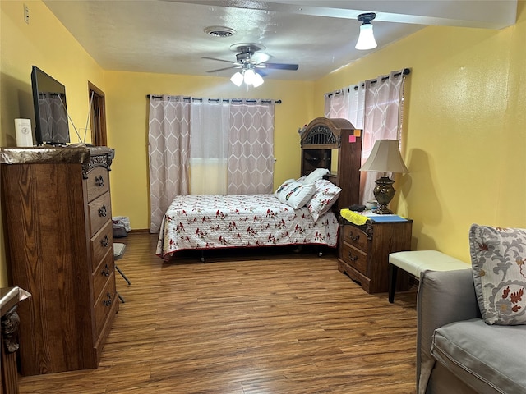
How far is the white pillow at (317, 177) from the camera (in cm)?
452.7
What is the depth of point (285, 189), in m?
4.93
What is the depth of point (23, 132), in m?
1.98
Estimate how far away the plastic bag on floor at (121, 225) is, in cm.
503.5
